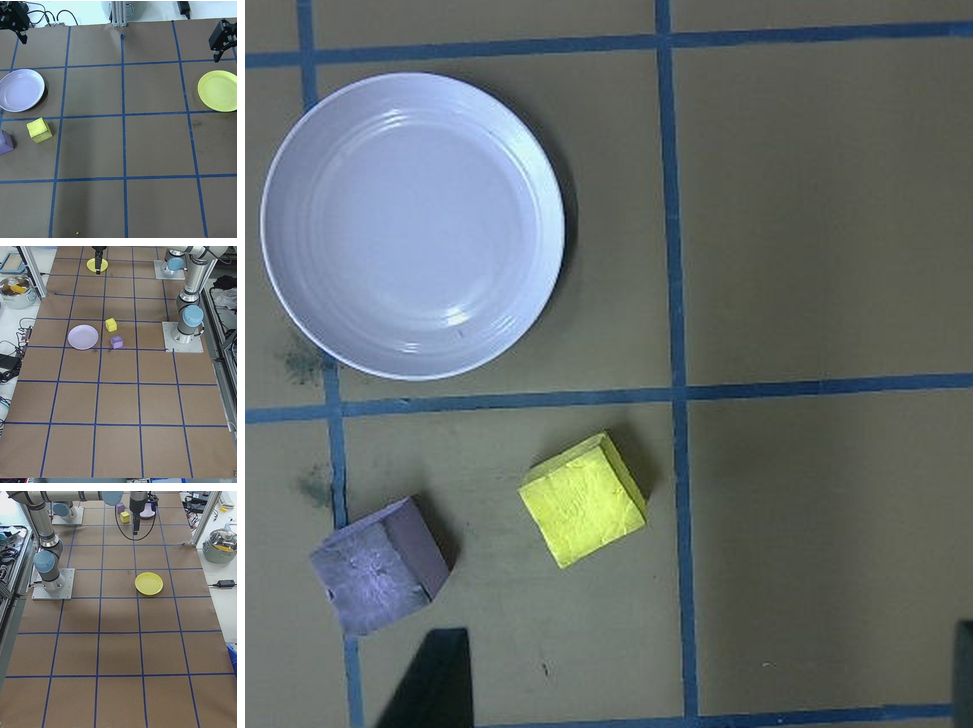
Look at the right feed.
Find the true width of the purple block seen at (379, 564). In centimetres, please. Write numbers in words. -> eight centimetres
Give the 3D distance separating the purple block seen at (379, 564) and the yellow block seen at (584, 497). In centimetres, please. Write numbers in words. -> fourteen centimetres
